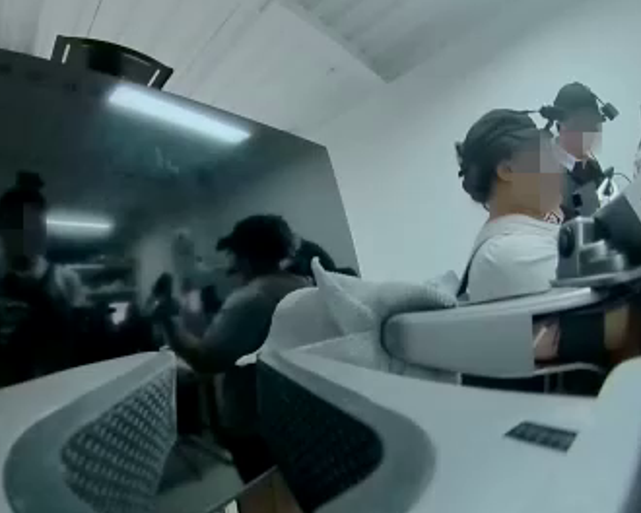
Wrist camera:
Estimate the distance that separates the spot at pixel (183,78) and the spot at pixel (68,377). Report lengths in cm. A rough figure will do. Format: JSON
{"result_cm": 251}
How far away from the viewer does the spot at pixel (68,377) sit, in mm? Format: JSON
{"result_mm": 67}
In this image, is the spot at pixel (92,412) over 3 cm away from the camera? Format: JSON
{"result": true}
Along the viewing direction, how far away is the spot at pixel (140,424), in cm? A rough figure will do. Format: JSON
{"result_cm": 8}
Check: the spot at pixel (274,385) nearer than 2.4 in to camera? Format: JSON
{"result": false}
